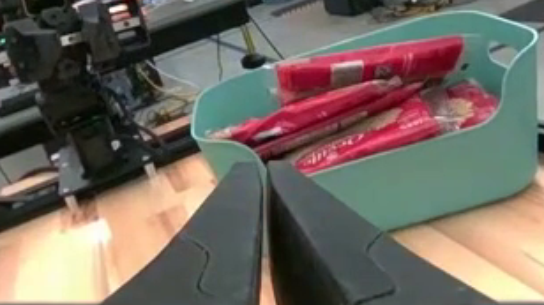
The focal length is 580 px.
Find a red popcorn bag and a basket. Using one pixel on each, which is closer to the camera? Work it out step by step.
Red popcorn bag: at (419, 60), depth ≈ 48.7 cm
Basket: at (415, 184), depth ≈ 42.8 cm
Compare the depths: 42.8 < 48.7
Closer: basket
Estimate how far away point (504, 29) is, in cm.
46.7
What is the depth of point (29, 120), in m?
1.020
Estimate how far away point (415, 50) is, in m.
0.491
